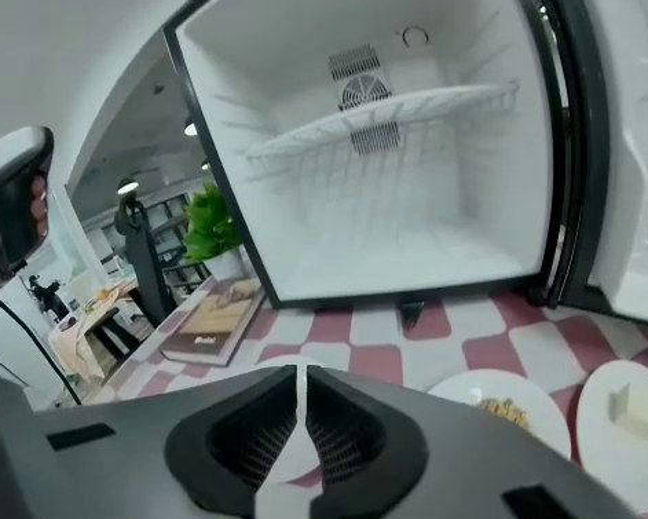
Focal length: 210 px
- With pixel (468,359) as zero, what's the depth of pixel (207,336)? Give it in centimeters.
- 11.1 cm
- Is it the case that pixel (350,361) lies farther from the camera than pixel (270,270)? Answer yes or no.
- no
- Give me the range from the camera to pixel (398,395). Give it in centimeters.
- 7.2 cm
- How far from the camera would you say pixel (295,84) is? Give it in centimeters.
- 33.7 cm
